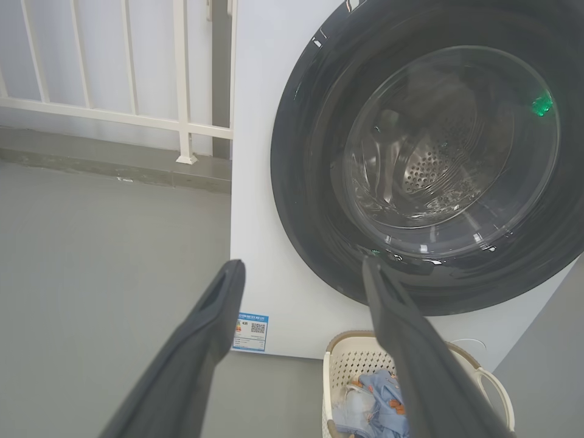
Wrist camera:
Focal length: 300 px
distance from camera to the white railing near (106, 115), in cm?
It's 112.4 cm away.
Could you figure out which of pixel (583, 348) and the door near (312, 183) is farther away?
pixel (583, 348)
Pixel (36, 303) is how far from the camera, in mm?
Roughly 676 mm.
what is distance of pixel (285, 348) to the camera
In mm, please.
About 600 mm from the camera.
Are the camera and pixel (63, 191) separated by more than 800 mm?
yes
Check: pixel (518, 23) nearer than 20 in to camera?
yes
